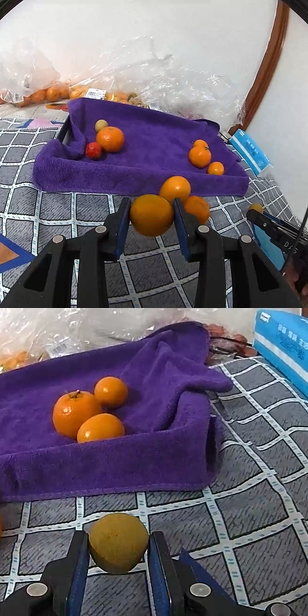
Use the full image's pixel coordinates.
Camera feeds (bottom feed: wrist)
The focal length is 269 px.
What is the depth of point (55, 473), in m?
0.18
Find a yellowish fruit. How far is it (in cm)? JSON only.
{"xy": [118, 542], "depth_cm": 10.5}
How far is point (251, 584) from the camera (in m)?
0.11
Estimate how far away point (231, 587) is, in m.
0.12
